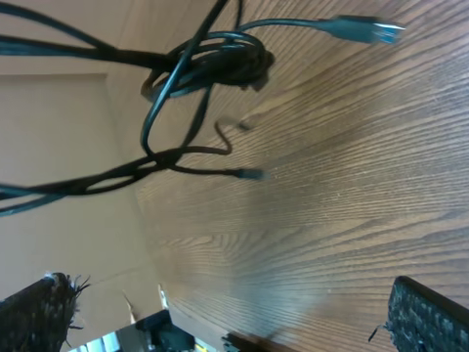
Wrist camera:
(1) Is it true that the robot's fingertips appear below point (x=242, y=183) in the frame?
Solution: Yes.
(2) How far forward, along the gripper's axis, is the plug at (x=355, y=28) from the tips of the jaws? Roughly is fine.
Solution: About 0.24 meters.
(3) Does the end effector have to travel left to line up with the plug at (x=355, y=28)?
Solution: No.
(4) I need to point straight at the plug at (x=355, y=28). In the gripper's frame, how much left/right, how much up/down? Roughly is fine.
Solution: 0.10 meters to the right, 0.07 meters up.
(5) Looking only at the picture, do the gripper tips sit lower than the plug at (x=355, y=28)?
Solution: Yes.
